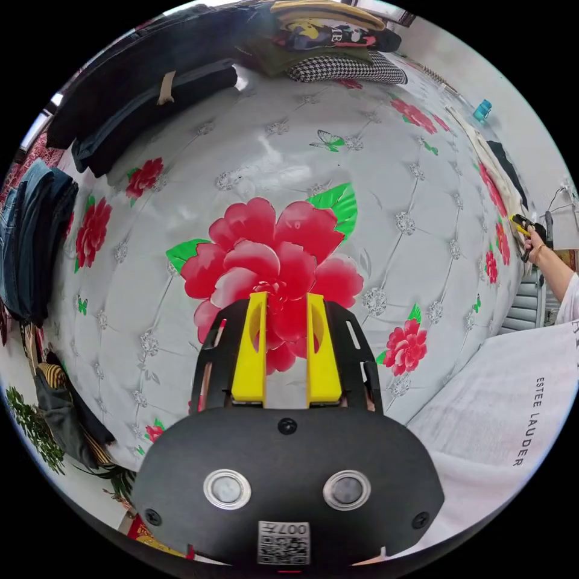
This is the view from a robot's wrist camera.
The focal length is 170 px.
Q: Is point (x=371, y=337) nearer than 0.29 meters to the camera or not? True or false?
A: true
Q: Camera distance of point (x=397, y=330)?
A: 18.0 centimeters, roughly.
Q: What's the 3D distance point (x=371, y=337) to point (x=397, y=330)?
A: That's roughly 3.5 centimeters.
